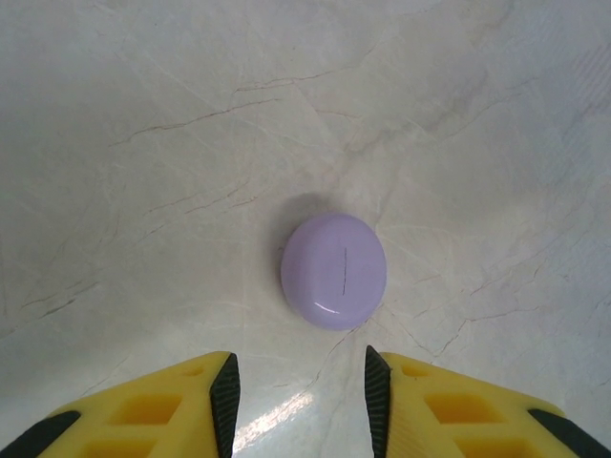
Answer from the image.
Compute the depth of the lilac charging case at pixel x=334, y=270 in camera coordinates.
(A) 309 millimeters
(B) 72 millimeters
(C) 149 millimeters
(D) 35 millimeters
C
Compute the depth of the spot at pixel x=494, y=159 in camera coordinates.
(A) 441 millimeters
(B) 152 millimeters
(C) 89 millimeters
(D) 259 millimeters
D
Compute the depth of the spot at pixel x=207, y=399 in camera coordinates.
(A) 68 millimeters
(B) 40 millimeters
A
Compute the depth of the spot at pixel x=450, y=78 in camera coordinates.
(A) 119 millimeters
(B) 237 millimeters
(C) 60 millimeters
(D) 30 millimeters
B
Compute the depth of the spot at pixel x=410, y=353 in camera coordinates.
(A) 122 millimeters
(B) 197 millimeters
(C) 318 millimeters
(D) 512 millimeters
B
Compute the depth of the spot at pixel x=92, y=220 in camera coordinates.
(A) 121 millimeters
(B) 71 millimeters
A
